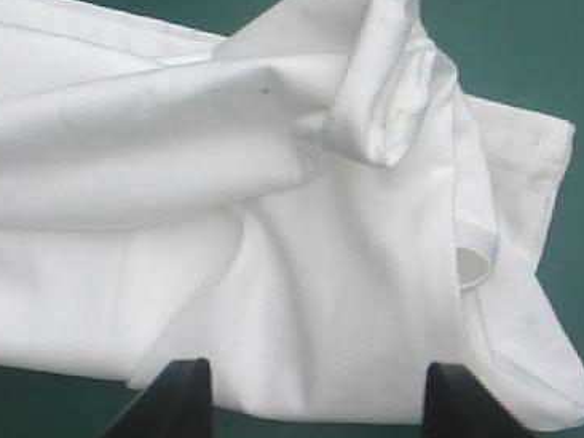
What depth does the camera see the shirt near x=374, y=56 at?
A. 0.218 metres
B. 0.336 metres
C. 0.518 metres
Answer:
A
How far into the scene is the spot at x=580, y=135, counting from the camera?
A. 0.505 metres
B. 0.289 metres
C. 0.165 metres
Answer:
B
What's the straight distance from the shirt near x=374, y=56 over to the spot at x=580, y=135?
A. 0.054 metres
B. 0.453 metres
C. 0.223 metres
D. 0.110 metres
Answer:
D
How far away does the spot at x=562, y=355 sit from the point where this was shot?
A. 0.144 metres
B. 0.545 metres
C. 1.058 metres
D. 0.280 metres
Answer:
D
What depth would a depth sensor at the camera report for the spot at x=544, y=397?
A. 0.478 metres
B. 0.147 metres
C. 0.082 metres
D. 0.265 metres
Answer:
D
